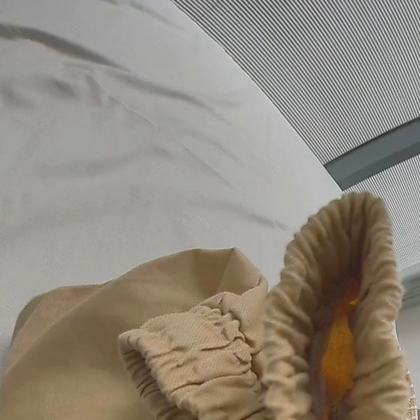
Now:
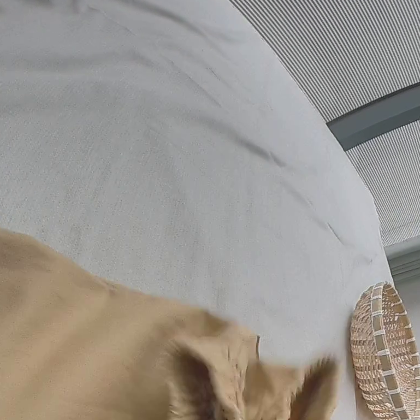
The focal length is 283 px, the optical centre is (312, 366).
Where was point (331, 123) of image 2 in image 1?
[329, 164]
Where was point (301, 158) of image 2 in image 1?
[303, 212]
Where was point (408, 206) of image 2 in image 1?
[408, 235]
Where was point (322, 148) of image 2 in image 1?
[323, 193]
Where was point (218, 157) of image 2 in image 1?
[232, 236]
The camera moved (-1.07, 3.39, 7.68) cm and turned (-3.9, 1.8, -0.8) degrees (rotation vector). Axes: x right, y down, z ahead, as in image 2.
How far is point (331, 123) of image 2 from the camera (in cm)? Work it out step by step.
Match in image 1: (329, 164)
Lens distortion: too large to triangulate
Depth ~ 100.4 cm
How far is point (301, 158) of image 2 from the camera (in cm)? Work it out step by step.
Match in image 1: (303, 212)
Lens distortion: too large to triangulate
Depth ~ 50.4 cm
